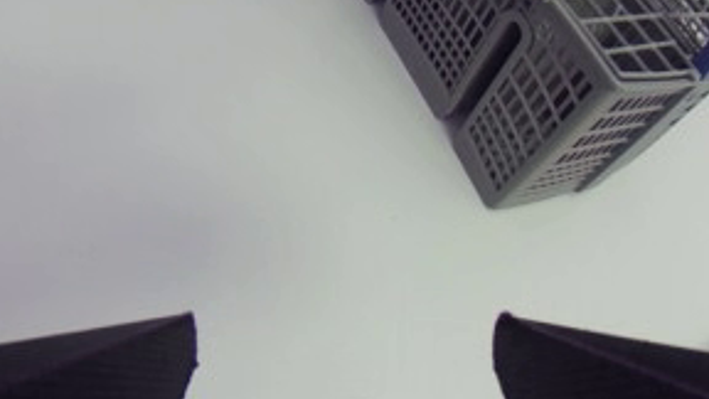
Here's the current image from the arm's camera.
- the spot at pixel (x=673, y=247) z-depth: 33.2 cm
- farthest of the spot at pixel (x=136, y=208) and the spot at pixel (x=185, y=84): The spot at pixel (x=185, y=84)
- spatial distance the spot at pixel (x=185, y=84) to the spot at pixel (x=136, y=208): 7.9 cm
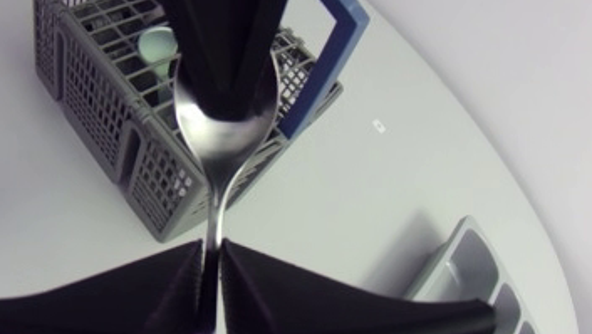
- the spot at pixel (x=294, y=210) z-depth: 36.1 cm
- farthest of the spot at pixel (x=482, y=331) and the spot at pixel (x=208, y=29): The spot at pixel (x=208, y=29)
- spatial distance the spot at pixel (x=482, y=331) to the spot at pixel (x=86, y=207): 28.9 cm
